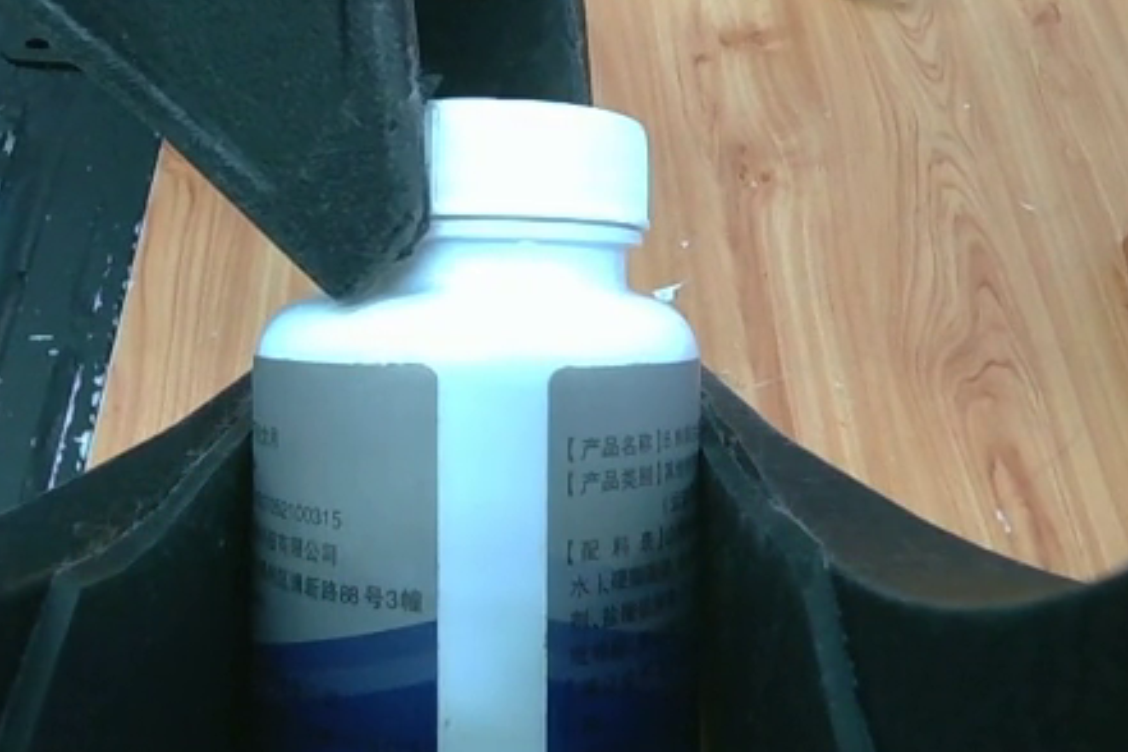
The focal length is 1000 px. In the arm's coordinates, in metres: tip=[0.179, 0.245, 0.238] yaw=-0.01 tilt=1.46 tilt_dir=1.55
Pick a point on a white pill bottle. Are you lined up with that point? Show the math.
White pill bottle: pixel (477, 430)
Where the gripper would land if it went straight down: (486, 377)
Offset right in the picture ≈ -0.006 m
Offset up in the picture ≈ -0.031 m
Picture right, in the arm's axes = (cos(yaw), sin(yaw)) = (cos(-0.01), sin(-0.01)) = (1.000, -0.010)
Picture up, in the arm's axes = (-sin(yaw), cos(yaw)) = (0.010, 1.000)
Move = offset right × picture right + offset up × picture up = -0.006 × (1.000, -0.010) + (-0.031) × (0.010, 1.000) = (-0.006, -0.031) m
New position = tip + move = (0.179, 0.245) + (-0.006, -0.031) = (0.173, 0.214) m
Distance to move = √((-0.006)² + (-0.031)²) = 0.032 m
Lined up (within 0.02 m)? 0.032 ≥ 0.02, so no
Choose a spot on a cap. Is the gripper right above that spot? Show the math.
Cap: pixel (505, 157)
Where the gripper would land if it went straight down: (486, 377)
Offset right in the picture ≈ -0.004 m
Offset up in the picture ≈ -0.005 m (measured in the arm's xy plane; from this camera angle, the point appears above the landing spot)
Picture right, in the arm's axes = (cos(yaw), sin(yaw)) = (cos(-0.01), sin(-0.01)) = (1.000, -0.010)
Picture up, in the arm's axes = (-sin(yaw), cos(yaw)) = (0.010, 1.000)
Move = offset right × picture right + offset up × picture up = -0.004 × (1.000, -0.010) + (-0.005) × (0.010, 1.000) = (-0.004, -0.005) m
New position = tip + move = (0.179, 0.245) + (-0.004, -0.005) = (0.175, 0.240) m
Distance to move = √((-0.004)² + (-0.005)²) = 0.006 m
Lined up (within 0.02 m)? 0.006 < 0.02, so yes
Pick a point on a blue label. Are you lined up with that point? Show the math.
Blue label: pixel (346, 707)
Where the gripper would land if it went straight down: (486, 377)
Offset right in the picture ≈ -0.015 m
Offset up in the picture ≈ -0.051 m
Picture right, in the arm's axes = (cos(yaw), sin(yaw)) = (cos(-0.01), sin(-0.01)) = (1.000, -0.010)
Picture up, in the arm's axes = (-sin(yaw), cos(yaw)) = (0.010, 1.000)
Move = offset right × picture right + offset up × picture up = -0.015 × (1.000, -0.010) + (-0.051) × (0.010, 1.000) = (-0.016, -0.051) m
New position = tip + move = (0.179, 0.245) + (-0.016, -0.051) = (0.163, 0.194) m
Distance to move = √((-0.016)² + (-0.051)²) = 0.053 m
Lined up (within 0.02 m)? 0.053 ≥ 0.02, so no
